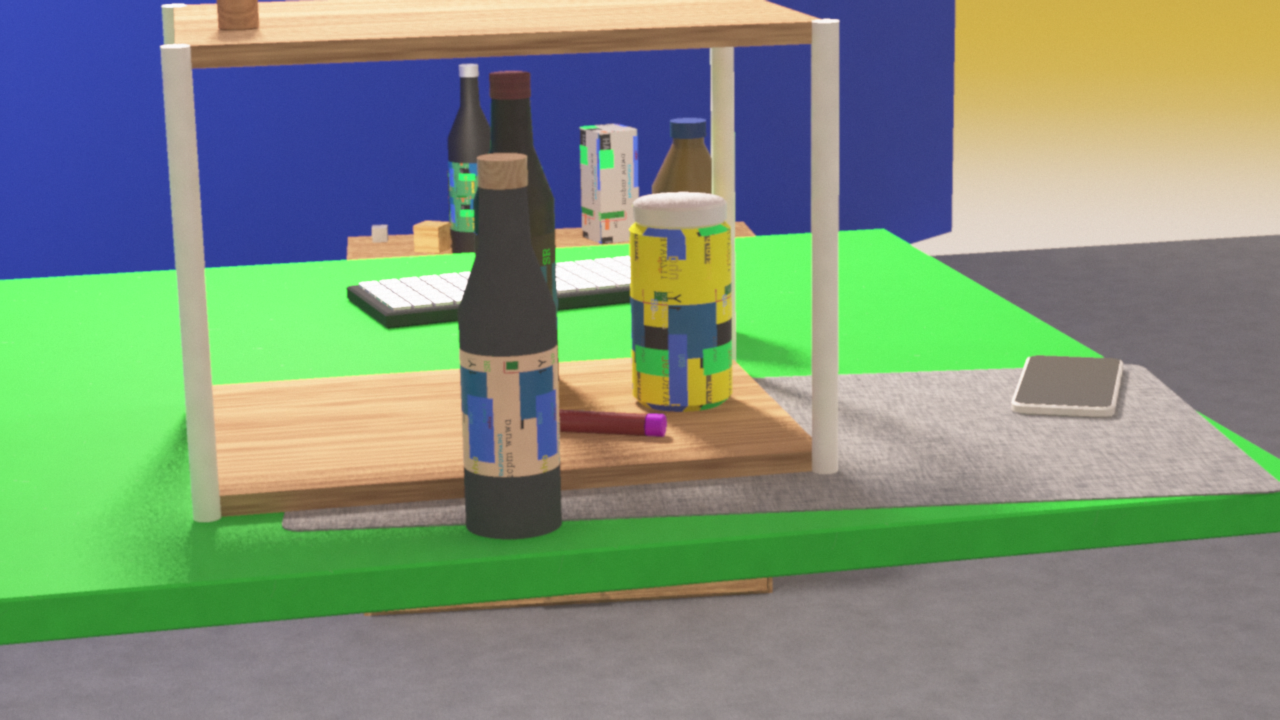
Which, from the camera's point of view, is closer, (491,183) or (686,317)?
(491,183)

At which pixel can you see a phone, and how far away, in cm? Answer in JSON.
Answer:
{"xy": [1068, 386], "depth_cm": 169.1}

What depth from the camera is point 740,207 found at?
5.915m

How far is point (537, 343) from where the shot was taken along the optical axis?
53.97 inches

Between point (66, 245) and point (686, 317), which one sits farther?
point (66, 245)

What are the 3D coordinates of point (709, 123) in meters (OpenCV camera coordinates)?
(0.176, -0.598, 5.760)

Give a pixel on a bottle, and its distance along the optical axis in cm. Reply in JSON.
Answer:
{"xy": [508, 368], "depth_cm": 136.7}

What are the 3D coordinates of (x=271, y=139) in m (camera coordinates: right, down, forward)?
(-0.745, -0.446, 4.607)

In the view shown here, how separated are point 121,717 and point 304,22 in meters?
2.010

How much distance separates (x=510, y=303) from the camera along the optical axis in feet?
4.466

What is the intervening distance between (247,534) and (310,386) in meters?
0.306

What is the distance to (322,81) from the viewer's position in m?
4.696

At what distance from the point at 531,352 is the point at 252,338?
62.1 centimetres

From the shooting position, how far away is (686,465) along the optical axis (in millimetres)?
1503

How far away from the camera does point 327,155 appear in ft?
15.536

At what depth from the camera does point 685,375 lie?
160.7 cm

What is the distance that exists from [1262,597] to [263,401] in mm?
2425

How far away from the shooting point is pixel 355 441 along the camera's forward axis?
61.45 inches

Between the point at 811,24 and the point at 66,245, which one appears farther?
the point at 66,245
